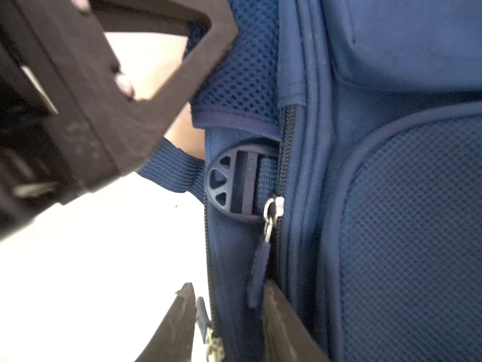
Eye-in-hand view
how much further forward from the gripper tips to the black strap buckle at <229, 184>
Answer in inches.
1.0 inches.
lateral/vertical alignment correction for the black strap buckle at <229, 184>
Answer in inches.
Right by 0.1 inches, then up by 1.7 inches.
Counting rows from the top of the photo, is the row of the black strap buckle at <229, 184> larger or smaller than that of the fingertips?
Smaller.
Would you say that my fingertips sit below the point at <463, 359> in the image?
No.
